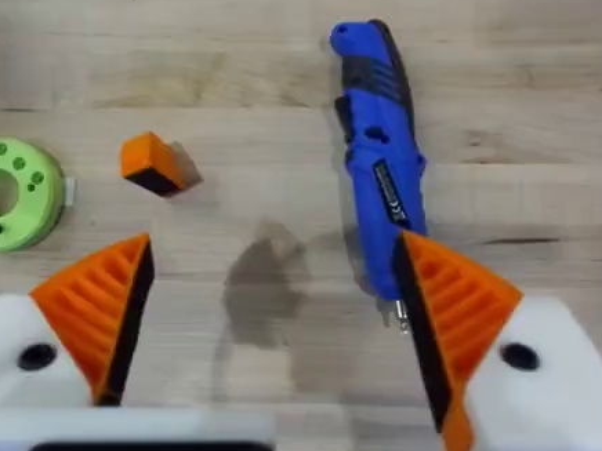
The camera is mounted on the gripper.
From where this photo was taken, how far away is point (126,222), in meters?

It's about 0.389 m away.

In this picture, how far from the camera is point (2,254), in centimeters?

Somewhere near 38.7 cm.

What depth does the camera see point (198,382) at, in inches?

That's 14.9 in.

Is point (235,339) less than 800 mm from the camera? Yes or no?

yes

